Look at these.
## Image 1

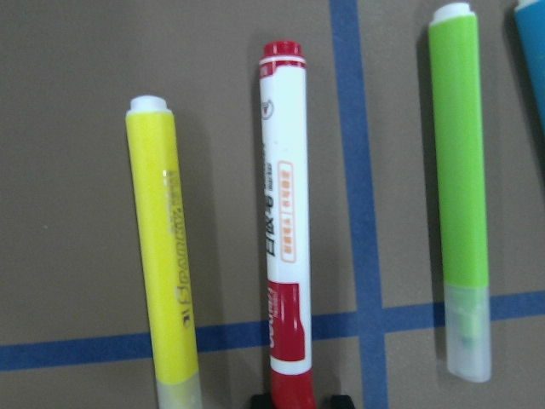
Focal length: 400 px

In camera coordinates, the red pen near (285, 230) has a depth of 132 millimetres.
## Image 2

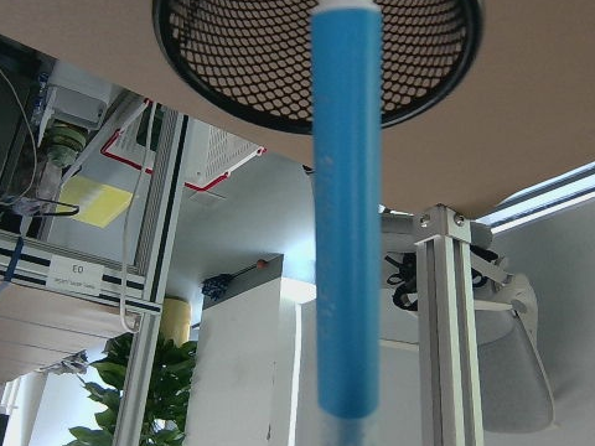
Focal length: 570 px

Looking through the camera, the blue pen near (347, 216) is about 104 millimetres away.
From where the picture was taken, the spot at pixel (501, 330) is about 1551 millimetres away.
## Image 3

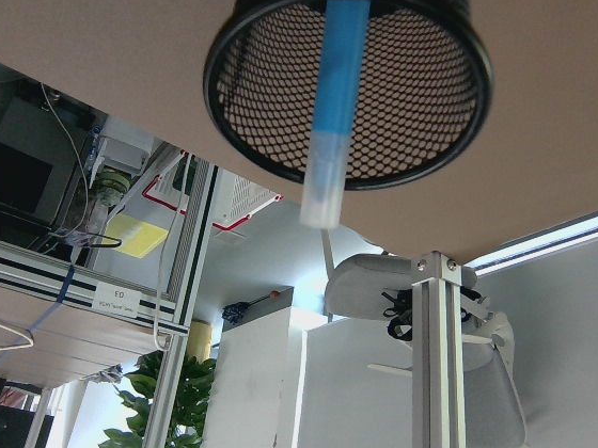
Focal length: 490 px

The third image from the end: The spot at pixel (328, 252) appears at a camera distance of 150 millimetres.
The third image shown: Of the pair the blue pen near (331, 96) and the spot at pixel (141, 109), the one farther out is the spot at pixel (141, 109).
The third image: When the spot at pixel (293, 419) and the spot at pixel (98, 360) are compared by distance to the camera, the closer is the spot at pixel (98, 360).
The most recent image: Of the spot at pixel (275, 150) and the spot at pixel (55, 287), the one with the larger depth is the spot at pixel (55, 287).
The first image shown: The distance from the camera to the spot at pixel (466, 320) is 141 millimetres.
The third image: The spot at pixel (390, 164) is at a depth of 195 millimetres.
